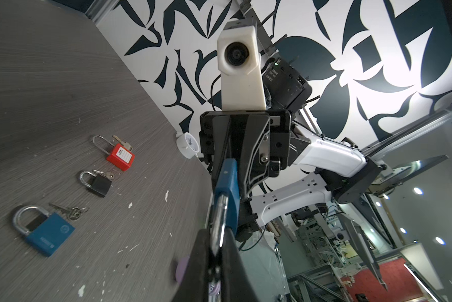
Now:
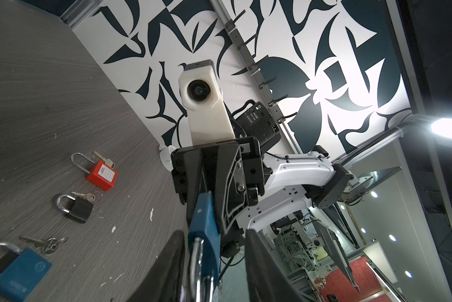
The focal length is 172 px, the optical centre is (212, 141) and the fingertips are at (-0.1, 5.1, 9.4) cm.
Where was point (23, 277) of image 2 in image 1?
[51, 236]
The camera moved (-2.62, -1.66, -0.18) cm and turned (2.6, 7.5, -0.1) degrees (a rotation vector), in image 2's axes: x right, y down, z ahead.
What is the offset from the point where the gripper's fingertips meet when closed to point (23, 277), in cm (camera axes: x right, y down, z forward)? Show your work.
In image 1: (51, 236)
Lens distortion: small
Without the rotation = (51, 236) rotated by (-2.6, -7.5, 0.1) degrees = (-4, 262)
Shift in x = -4 − 23 = -27 px
Pixels from centre = -4 − 212 = -216 px
Depth = (focal length × move right − pixels from centre × move ahead) ÷ shift = (172 × (-2.62) − (-216) × (-0.18)) ÷ (-27) = (-450.64 − 38.88) ÷ (-27) = -489.52 ÷ (-27) = 18.1 cm
Right of the camera ≈ -19.9 cm
Down from the camera ≈ 13.4 cm
Offset = (right, down, depth) − fingertips = (-19.9, 13.4, 18.1) − (-0.1, 5.1, 9.4) = (-19.8, 8.3, 8.7) cm
Between the fingers? no
